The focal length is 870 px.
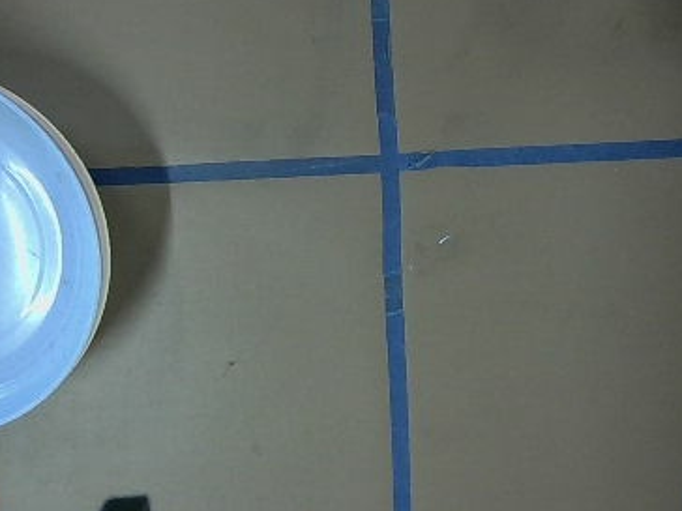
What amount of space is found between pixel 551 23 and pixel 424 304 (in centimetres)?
16.7

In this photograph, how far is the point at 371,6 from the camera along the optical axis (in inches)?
18.03

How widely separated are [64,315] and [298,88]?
177mm

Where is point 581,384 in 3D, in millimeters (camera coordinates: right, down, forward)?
(135, 72, 493)

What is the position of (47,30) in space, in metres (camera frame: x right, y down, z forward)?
(-0.159, -0.122, 0.468)

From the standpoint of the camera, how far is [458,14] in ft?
1.498

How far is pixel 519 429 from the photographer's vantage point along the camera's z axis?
0.500 m

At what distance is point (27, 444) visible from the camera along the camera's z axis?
0.516 metres

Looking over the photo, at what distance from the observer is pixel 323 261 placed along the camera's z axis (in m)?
0.486

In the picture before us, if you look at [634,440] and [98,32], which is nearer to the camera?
[98,32]

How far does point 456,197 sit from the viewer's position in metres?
0.474

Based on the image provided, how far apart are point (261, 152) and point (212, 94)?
0.041 m

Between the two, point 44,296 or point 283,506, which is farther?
point 283,506

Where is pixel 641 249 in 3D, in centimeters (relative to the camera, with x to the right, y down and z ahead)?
(16.4, -0.3, 47.6)

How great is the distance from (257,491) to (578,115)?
0.919 feet

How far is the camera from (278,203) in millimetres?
481

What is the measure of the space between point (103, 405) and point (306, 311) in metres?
0.130

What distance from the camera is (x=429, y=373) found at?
49.5cm

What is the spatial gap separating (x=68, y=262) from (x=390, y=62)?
205mm

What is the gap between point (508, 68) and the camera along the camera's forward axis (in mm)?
460
